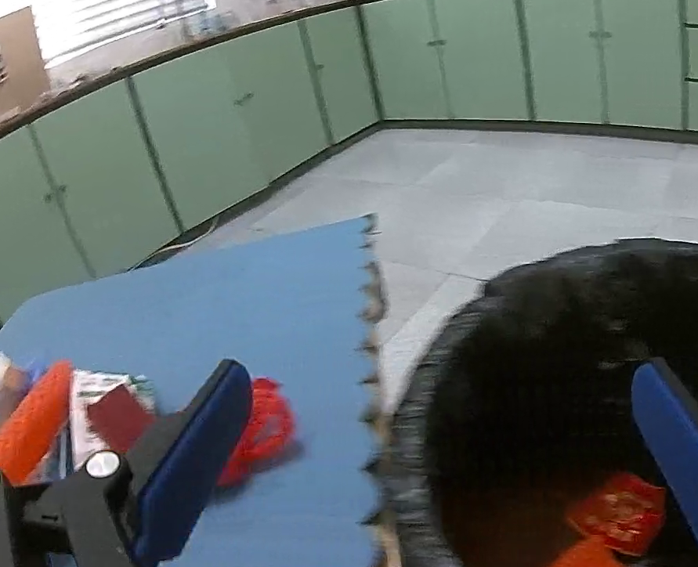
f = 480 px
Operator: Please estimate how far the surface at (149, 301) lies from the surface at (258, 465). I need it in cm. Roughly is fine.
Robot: 29
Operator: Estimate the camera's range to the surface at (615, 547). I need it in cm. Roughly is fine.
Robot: 34
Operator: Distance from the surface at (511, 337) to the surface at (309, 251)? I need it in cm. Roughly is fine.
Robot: 25
